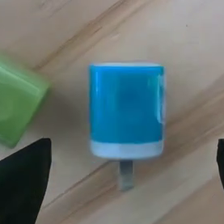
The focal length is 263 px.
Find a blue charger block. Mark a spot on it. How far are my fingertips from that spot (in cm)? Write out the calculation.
Where the fingertips would meet: pixel (134, 148), depth ≈ 11.0 cm
Blue charger block: pixel (125, 110), depth ≈ 9.3 cm
Forward = object depth − fingertip depth = 9.3 − 11.0 = -1.7 cm
Right of the fingertips ≈ -0.5 cm
Down from the fingertips ≈ -1.6 cm
Straight-line distance = √(forward² + right² + down²) = √((-1.7)² + (-0.5)² + (-1.6)²) = 2.4 cm
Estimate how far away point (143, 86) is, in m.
0.093
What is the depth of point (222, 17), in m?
0.119
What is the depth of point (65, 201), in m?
0.130
